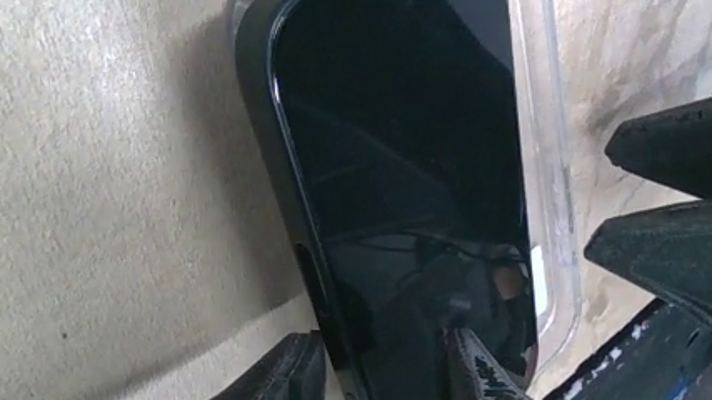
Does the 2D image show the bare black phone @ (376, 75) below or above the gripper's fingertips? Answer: Above.
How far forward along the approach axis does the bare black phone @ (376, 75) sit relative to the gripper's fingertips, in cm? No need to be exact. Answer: 3 cm.
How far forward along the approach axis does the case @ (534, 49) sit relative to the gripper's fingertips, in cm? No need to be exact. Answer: 8 cm.
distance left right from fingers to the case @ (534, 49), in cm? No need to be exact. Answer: 4 cm right.
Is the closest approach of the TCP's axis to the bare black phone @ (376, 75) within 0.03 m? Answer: No.
